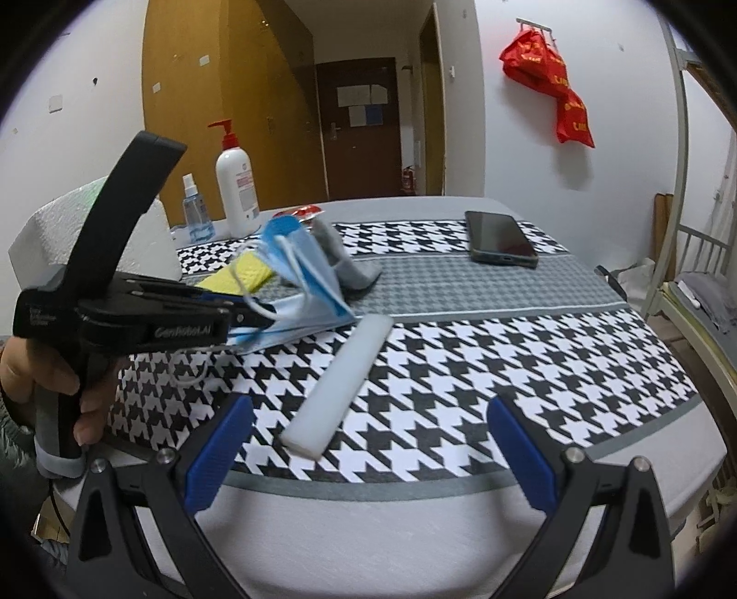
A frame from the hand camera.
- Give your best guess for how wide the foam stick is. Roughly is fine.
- ~2 cm
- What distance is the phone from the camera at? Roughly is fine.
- ~30 cm
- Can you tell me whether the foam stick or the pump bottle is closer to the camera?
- the foam stick
